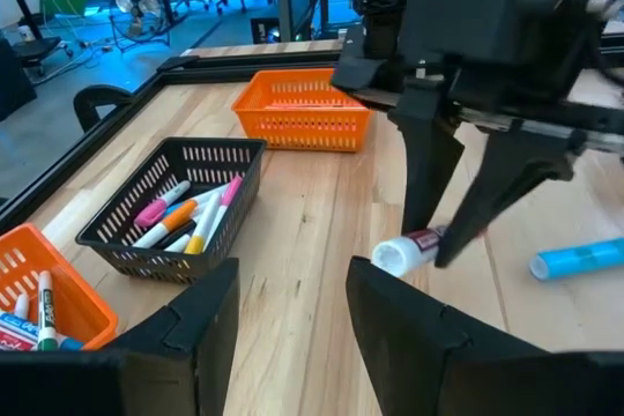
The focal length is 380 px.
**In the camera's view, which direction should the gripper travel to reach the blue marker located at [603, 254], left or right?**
right

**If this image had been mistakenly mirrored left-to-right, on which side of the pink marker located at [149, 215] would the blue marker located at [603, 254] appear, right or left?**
left

